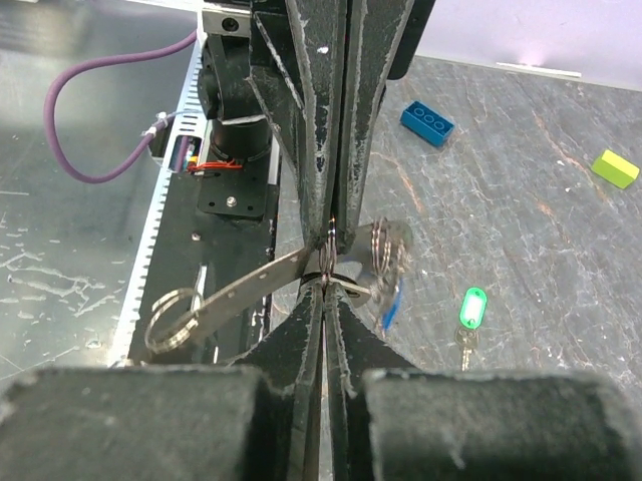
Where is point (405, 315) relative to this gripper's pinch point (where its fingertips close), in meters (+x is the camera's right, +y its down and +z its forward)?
(0.084, 0.058, 0.286)

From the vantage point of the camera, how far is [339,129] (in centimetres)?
11.6

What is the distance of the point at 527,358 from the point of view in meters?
0.43

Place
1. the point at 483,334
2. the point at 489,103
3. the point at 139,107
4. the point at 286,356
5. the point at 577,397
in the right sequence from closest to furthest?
the point at 577,397 → the point at 286,356 → the point at 483,334 → the point at 139,107 → the point at 489,103

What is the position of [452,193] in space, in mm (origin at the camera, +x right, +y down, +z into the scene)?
(162, -57, 528)

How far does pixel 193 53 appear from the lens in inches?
22.89

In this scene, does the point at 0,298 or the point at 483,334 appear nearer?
the point at 0,298

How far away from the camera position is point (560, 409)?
0.03 metres

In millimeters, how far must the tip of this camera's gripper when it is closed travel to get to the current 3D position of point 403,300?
309

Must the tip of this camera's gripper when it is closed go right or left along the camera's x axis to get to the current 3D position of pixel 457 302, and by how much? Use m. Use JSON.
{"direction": "right", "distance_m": 0.143}

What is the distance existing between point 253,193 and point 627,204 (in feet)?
1.61

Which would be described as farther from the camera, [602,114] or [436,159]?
[602,114]

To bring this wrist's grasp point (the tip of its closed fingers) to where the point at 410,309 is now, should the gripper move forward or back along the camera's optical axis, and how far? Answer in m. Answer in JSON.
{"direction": "forward", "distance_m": 0.291}

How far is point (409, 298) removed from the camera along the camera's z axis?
1.463ft

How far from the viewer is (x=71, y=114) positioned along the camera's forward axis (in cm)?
49.8

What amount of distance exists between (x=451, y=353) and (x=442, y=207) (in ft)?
0.58

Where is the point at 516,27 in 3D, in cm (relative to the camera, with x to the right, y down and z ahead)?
(32.1, -35.0, 70.2)

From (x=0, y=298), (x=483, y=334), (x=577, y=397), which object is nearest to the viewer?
(x=577, y=397)

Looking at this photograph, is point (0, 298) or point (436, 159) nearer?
point (0, 298)

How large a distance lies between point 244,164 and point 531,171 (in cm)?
37.4

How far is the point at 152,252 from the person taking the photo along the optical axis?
42.4 cm

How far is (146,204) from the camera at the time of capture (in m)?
0.45

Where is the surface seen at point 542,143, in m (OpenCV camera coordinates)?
(0.312, -0.136, 0.602)

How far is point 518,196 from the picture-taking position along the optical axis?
0.54 metres

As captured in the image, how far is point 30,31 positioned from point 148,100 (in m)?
0.19

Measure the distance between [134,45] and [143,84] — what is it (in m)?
0.07
